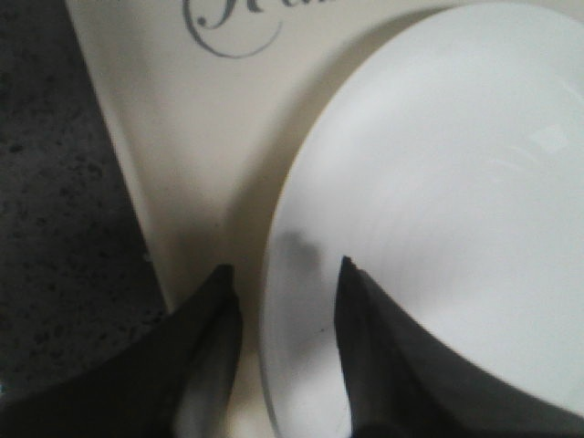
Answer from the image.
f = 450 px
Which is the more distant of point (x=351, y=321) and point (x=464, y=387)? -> Point (x=351, y=321).
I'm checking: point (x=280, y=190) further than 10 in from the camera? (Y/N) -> N.
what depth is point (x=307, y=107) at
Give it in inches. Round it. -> 5 in.
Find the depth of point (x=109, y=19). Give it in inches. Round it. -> 5 in.
